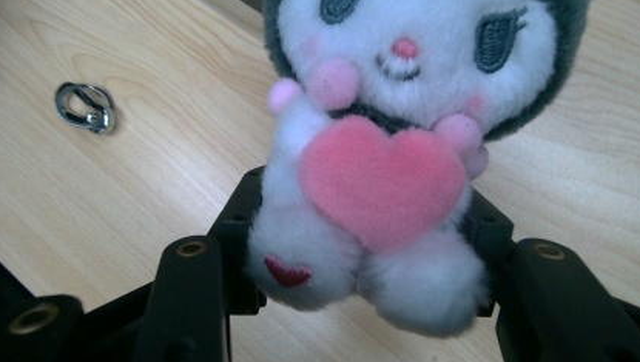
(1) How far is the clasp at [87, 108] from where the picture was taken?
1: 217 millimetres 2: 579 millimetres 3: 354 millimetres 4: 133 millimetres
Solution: 1
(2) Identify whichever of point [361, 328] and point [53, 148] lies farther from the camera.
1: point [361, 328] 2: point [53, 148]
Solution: 2
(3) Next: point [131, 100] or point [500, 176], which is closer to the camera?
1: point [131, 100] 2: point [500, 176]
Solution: 2
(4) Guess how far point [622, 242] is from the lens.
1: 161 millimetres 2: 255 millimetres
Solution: 1
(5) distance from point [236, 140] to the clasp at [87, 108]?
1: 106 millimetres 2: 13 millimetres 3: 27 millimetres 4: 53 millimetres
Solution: 1
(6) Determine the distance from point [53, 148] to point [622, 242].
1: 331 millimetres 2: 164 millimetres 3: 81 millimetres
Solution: 1
